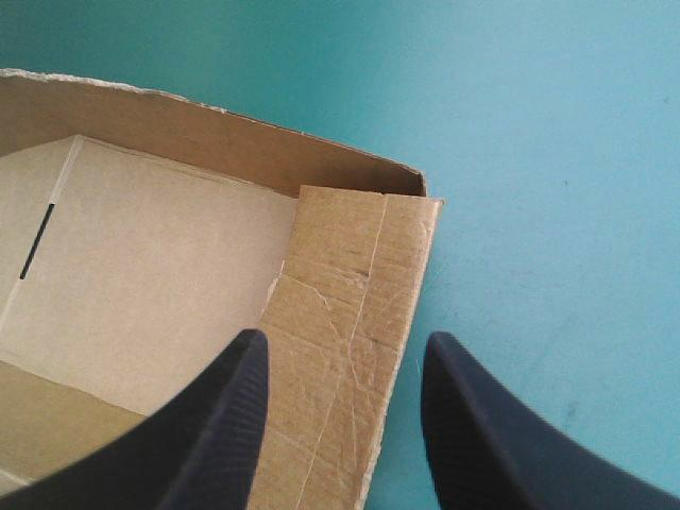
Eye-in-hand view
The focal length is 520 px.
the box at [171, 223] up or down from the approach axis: Down.
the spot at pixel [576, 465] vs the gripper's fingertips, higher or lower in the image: Lower.
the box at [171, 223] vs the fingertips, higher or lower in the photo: Higher.
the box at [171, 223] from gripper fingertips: 282 mm.
